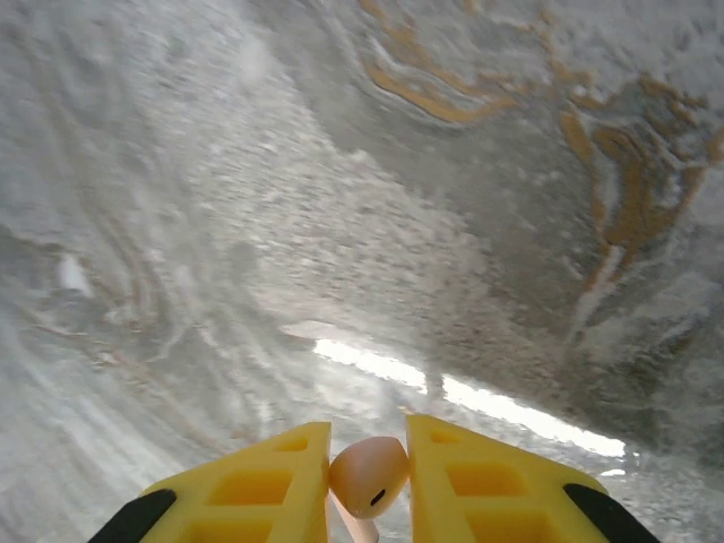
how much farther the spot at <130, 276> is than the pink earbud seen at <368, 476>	8.0 centimeters.
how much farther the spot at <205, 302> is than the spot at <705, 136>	7.2 centimeters.
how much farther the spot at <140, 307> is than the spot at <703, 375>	8.2 centimeters.
